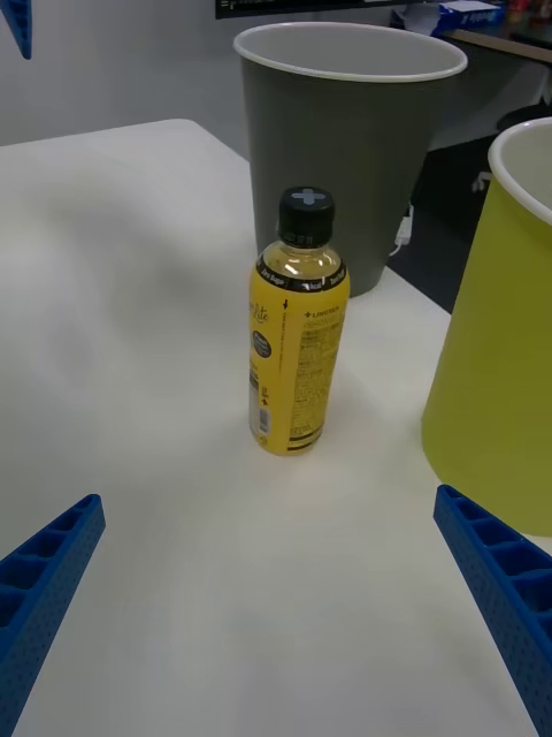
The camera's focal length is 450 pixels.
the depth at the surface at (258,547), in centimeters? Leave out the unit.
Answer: 32.1
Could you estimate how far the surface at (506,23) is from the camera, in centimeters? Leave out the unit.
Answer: 174.5
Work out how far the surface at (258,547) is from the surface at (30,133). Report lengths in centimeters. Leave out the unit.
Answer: 169.7
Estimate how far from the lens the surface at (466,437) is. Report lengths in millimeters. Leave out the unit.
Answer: 316
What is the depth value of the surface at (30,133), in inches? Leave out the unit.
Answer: 59.0
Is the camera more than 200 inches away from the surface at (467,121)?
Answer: no
